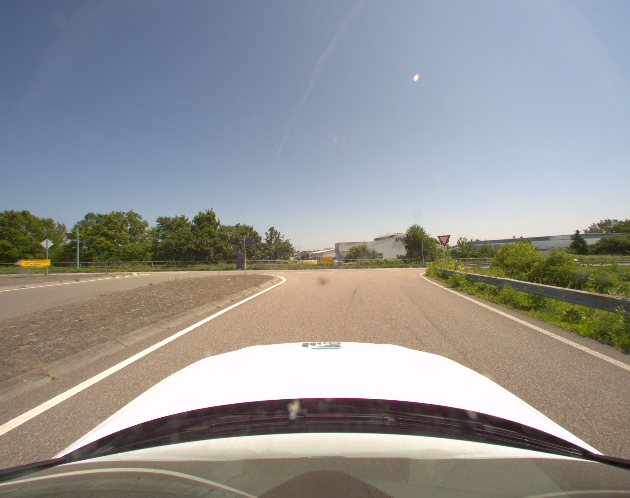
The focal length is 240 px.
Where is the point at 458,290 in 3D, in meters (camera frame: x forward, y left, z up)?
(9.48, -5.59, -1.61)

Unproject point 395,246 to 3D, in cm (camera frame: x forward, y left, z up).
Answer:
(7347, -2447, 63)

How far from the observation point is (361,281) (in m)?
13.1

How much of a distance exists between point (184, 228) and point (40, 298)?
110 ft

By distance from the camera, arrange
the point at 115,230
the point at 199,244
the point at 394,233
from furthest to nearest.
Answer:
1. the point at 394,233
2. the point at 115,230
3. the point at 199,244

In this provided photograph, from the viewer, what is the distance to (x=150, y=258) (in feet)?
117

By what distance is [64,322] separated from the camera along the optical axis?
5114 millimetres

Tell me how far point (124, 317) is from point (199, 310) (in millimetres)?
1521

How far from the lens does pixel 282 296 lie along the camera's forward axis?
868 centimetres

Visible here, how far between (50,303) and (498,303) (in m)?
13.7

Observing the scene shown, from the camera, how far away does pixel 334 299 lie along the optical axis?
26.0 feet

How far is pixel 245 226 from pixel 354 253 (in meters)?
23.2

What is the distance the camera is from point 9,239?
3528cm

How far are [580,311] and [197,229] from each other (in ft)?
125

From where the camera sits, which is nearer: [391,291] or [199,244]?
[391,291]

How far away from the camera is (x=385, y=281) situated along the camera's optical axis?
12.7m

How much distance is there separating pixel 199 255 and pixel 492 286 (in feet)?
119

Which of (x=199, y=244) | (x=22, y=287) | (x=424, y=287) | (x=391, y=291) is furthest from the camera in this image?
(x=199, y=244)

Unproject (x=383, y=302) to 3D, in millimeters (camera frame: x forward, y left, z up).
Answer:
(7265, -2041, -1566)

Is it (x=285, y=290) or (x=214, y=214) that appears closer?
(x=285, y=290)

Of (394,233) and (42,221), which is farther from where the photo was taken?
(394,233)

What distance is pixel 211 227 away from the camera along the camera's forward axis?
124ft

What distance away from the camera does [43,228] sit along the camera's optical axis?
3757cm
